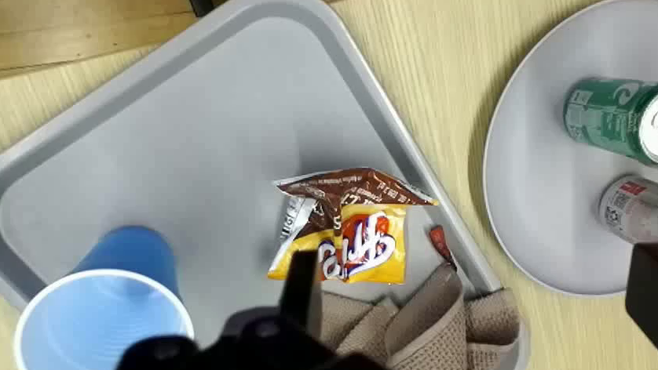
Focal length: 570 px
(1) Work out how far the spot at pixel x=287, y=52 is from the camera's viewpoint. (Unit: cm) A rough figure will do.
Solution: About 42 centimeters.
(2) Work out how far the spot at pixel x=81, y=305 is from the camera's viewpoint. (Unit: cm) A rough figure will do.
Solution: About 39 centimeters.
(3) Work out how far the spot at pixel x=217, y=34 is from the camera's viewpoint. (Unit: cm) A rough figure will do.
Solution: About 40 centimeters.
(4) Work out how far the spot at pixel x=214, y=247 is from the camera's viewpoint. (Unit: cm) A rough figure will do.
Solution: About 45 centimeters.
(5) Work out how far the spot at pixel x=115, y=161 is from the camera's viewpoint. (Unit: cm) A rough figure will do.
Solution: About 42 centimeters.
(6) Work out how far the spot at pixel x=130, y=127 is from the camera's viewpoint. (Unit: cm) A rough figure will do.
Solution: About 42 centimeters.
